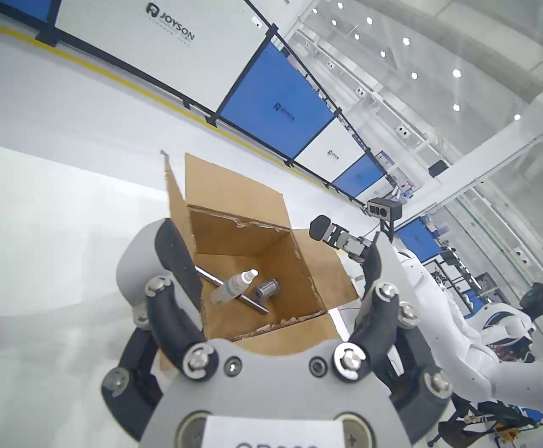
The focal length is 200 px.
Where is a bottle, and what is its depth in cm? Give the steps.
Position in the image: (233, 287)
Endpoints: (228, 278), (241, 295)
Span in the image = sqrt((241 - 228)^2 + (295 - 278)^2) = 21 px
Real span: about 4.5 cm
Depth = focal length * real span / span in the image = 200 * 4.5 / 21 = 42.9 cm
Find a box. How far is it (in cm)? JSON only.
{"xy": [238, 190], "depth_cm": 47.7}
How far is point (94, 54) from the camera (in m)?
1.530
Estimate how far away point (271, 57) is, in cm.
199.1
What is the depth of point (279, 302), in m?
0.547
